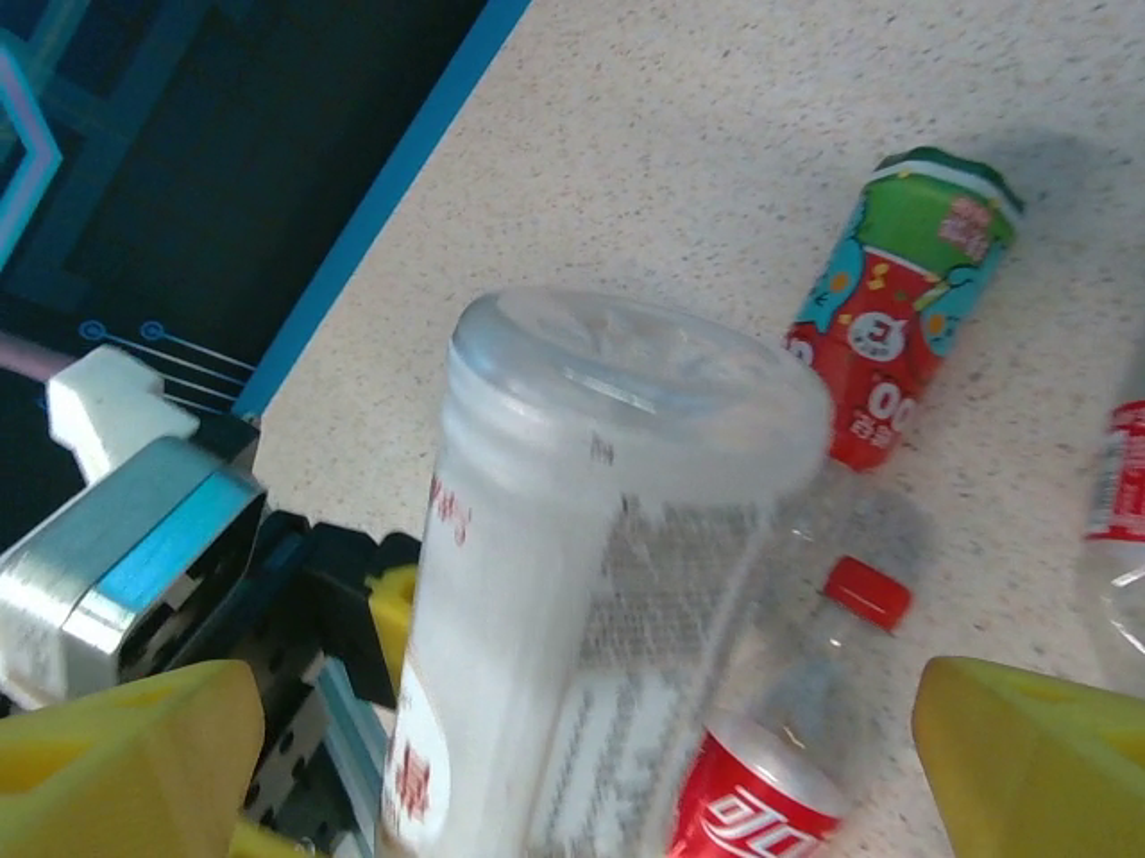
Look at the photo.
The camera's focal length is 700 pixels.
### Scanning this photo from top to bottom, which of the red cap at <861, 588> or the red-capped bottle at <773, 787> do you reach last?
1) the red cap
2) the red-capped bottle
2) the red-capped bottle

### After mirroring the image left-to-right, which would appear higher, the red cap at <861, 588> or the red-capped bottle at <773, 787>?
1) the red cap
2) the red-capped bottle
1) the red cap

### A crop window starts centred on the image; to move it farther from the red-capped bottle at <773, 787>, should it slide right or left?
1) left
2) right
1) left

